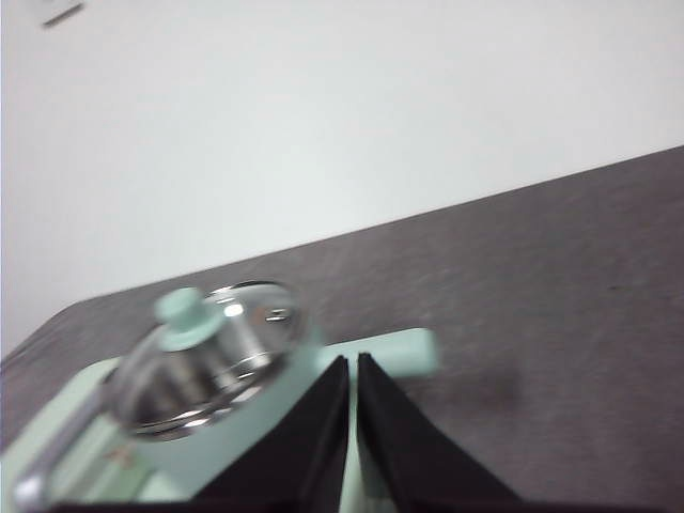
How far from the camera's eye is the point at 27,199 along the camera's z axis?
3.006 feet

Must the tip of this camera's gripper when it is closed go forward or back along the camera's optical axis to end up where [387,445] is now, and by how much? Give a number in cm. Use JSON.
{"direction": "back", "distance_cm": 4.3}

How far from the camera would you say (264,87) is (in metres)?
0.72

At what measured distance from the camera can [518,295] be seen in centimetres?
49.7

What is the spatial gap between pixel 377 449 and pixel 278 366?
22.5 centimetres

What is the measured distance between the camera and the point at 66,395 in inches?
19.23

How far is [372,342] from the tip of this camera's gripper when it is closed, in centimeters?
20.2

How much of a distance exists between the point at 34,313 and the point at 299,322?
3.284 feet

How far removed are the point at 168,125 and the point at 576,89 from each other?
608mm

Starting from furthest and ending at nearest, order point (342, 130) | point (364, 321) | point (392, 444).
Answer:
1. point (342, 130)
2. point (364, 321)
3. point (392, 444)

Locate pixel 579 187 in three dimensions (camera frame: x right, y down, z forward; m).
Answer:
(0.303, -0.089, 0.640)

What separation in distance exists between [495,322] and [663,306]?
0.14 m

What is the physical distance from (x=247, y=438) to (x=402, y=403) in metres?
0.23

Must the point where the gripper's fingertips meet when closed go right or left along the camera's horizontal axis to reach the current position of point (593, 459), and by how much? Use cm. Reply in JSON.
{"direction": "right", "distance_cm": 16.0}

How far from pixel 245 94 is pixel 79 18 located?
27.1 centimetres

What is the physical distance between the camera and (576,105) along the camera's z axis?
638mm

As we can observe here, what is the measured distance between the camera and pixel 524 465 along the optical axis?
337 mm

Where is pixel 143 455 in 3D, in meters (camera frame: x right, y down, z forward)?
(-0.137, 0.133, 0.320)

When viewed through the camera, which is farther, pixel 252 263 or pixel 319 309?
pixel 252 263

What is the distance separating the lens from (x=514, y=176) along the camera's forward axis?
0.70m

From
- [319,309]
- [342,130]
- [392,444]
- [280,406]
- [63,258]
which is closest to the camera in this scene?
[392,444]

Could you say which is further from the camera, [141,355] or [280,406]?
[141,355]

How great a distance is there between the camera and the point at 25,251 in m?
0.99

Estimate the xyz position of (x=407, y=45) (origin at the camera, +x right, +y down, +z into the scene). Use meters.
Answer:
(0.077, -0.281, 0.648)

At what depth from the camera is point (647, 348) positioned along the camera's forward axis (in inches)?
14.98

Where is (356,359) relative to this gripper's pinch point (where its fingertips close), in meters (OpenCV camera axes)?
(0.003, 0.040, 0.196)
